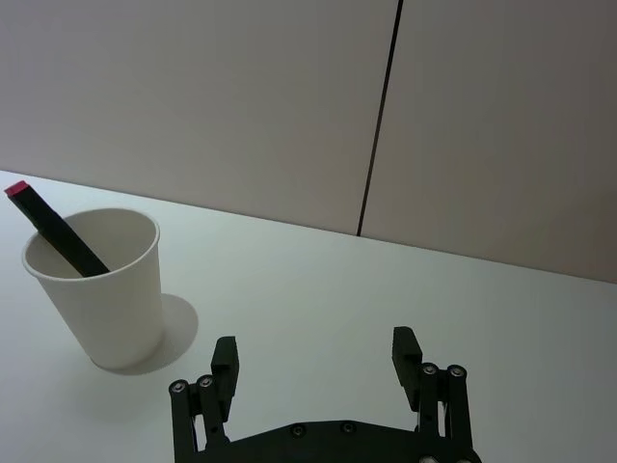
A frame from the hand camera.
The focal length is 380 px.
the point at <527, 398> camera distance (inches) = 12.8
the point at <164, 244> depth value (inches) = 17.8
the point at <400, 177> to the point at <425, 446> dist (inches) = 14.1
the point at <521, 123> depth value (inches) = 14.5
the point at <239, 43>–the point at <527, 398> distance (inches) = 17.0
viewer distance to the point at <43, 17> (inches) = 16.4
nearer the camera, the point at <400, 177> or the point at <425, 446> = point at <425, 446>
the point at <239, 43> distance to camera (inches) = 15.3
